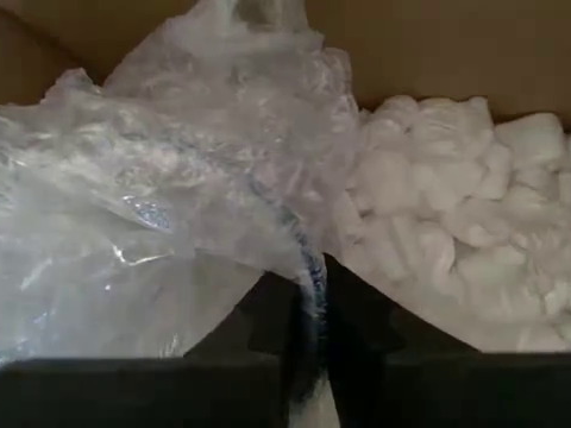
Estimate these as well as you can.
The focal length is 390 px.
How much farther away does point (388, 262) sit than the bubble-wrapped mug at pixel (127, 249)? In millimetres, please.
Looks like 106 mm.
Need the closer of point (446, 182) and point (474, 32) to the camera.
That's point (474, 32).
Please compare point (402, 278) and point (537, 42) and say which is nearer to the camera.
The closer one is point (537, 42).
